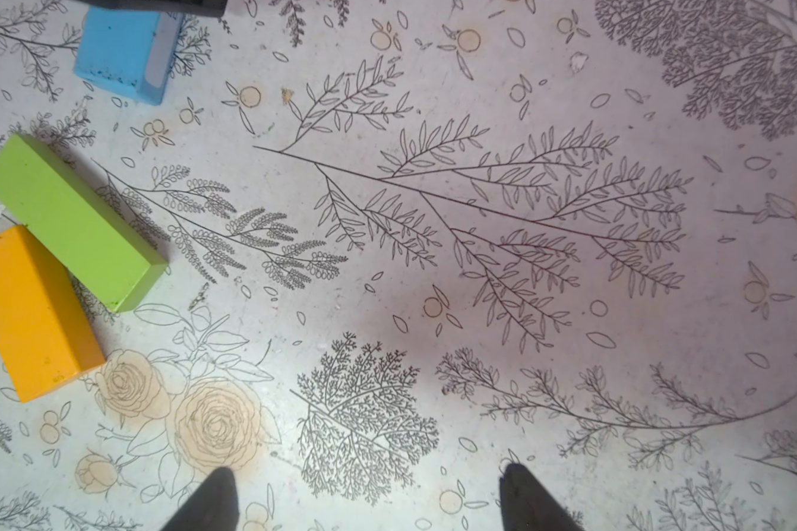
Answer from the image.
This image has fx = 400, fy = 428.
The fingertips would draw even with the blue block at <126, 51> after a forward move of 0.104 metres.
Right now, the green block at <47, 196> is 0.159 metres from the gripper tips.
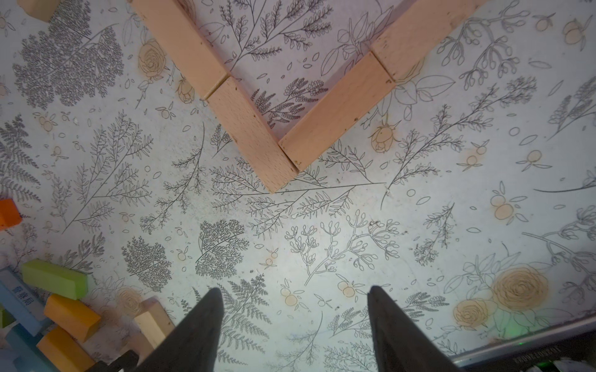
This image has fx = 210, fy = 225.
The fingertips would draw even with the short tan block at <174, 31> after a forward move of 0.133 metres.
Right now, the orange block at <69, 313> is 0.321 metres from the gripper tips.
